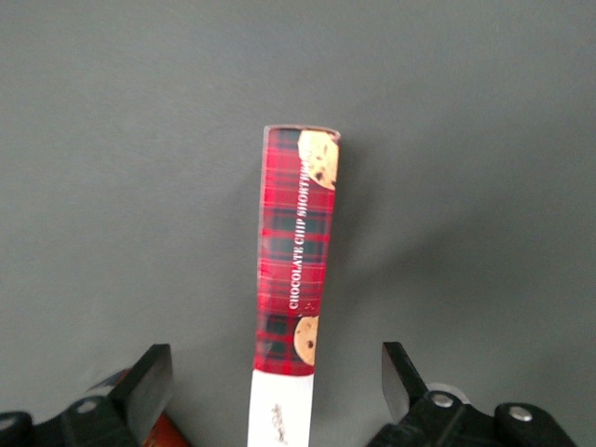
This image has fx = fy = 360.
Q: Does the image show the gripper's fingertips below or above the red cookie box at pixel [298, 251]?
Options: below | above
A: below
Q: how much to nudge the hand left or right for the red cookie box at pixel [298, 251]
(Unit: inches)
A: Right 0.4 inches
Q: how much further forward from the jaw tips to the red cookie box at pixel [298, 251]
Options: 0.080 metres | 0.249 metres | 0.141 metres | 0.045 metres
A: 0.045 metres
